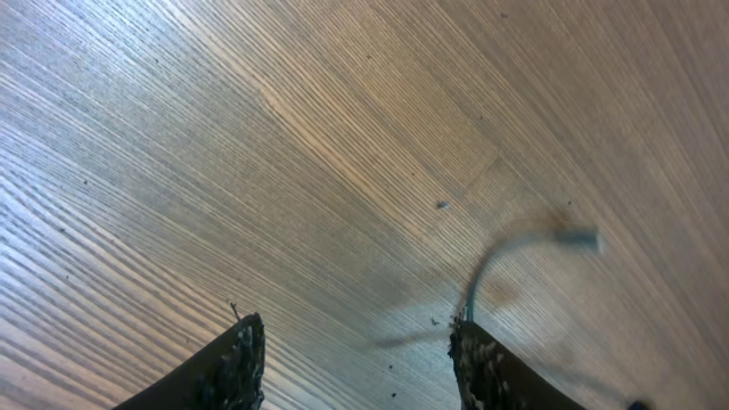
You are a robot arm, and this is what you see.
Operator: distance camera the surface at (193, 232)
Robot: Somewhere near 9.6 inches.
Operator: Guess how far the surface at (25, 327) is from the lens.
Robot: About 8.9 inches.
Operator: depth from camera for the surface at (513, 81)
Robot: Looks like 11.5 inches.
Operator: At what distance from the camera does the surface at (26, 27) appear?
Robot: Roughly 7.8 inches from the viewpoint.
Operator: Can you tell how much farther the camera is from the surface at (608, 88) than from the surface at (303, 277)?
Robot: 1.9 inches more distance.
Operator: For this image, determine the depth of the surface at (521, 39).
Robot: Looks like 11.3 inches.
